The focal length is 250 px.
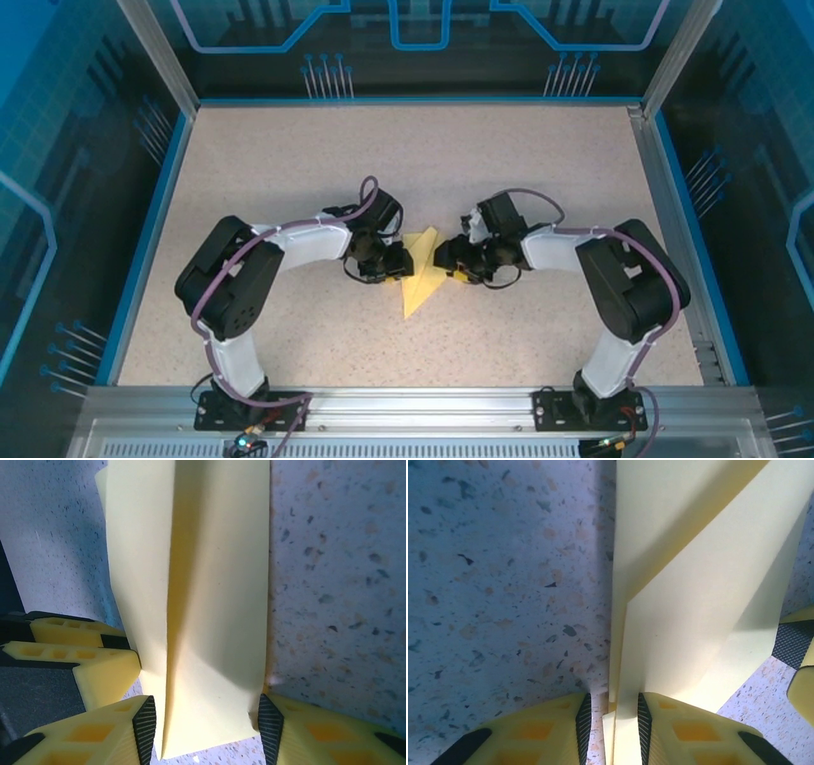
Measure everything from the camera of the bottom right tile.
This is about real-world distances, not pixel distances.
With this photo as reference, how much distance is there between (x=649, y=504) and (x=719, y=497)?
0.028 m

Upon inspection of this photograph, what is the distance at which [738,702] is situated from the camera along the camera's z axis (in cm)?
14.6

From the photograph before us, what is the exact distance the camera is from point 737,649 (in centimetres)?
12.1

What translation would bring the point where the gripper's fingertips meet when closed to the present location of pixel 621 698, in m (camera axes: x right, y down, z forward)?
(0.003, 0.000, 0.004)

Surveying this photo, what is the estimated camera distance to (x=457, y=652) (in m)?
0.066

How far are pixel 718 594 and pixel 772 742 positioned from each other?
0.168 meters

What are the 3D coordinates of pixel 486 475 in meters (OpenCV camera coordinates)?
(-0.027, -0.030, 0.054)

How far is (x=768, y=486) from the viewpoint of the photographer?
0.297 ft

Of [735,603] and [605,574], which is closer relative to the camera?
[605,574]

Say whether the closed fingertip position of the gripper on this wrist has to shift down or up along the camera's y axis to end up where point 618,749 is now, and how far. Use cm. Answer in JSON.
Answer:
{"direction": "down", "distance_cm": 2.7}

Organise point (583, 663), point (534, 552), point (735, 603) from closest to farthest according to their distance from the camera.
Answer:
point (534, 552) < point (583, 663) < point (735, 603)

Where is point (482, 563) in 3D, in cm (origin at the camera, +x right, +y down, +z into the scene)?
(-3.2, -1.2, 6.0)

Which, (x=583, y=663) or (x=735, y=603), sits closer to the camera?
(x=583, y=663)

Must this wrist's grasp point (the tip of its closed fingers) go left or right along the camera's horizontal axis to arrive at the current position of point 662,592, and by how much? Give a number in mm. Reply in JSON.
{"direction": "right", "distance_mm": 17}

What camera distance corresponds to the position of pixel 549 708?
0.243 ft

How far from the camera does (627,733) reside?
4.27 inches

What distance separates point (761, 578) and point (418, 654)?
0.127m

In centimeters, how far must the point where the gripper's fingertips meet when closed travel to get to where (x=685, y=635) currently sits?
3.9

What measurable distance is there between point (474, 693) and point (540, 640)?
0.025 meters

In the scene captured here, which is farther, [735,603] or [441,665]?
[735,603]

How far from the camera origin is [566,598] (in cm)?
7.3

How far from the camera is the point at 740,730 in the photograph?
0.062 meters

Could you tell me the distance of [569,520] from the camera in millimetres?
65

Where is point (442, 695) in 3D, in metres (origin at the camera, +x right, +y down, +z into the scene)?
(-0.047, 0.023, 0.068)

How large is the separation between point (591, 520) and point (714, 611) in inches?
2.54

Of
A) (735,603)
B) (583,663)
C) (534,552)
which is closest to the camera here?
(534,552)

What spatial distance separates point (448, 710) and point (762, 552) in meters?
0.127
